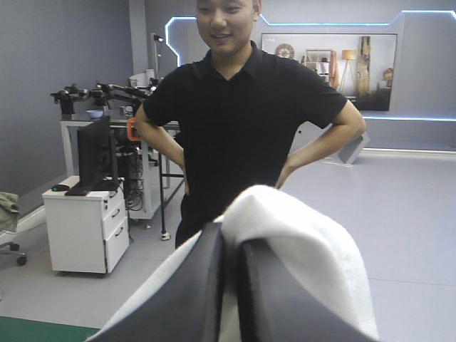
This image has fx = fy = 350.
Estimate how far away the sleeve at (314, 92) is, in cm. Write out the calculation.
Actual span ≈ 11.3 cm
Opposite edges: (298, 112), (324, 81)
Span in pixels = √((324 - 298)² + (112 - 81)²) = 40 px
Depth = focal length × actual span / span in pixels = 350 × 11.3 / 40 = 98.9 cm
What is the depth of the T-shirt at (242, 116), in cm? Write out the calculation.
Actual span ≈ 46.4 cm
Opposite edges: (184, 149), (318, 76)
Span in pixels = √((318 - 184)² + (149 - 76)²) = 153 px
Depth = focal length × actual span / span in pixels = 350 × 46.4 / 153 = 106.1 cm
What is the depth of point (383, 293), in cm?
226.5
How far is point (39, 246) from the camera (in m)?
2.866
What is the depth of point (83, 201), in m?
2.296
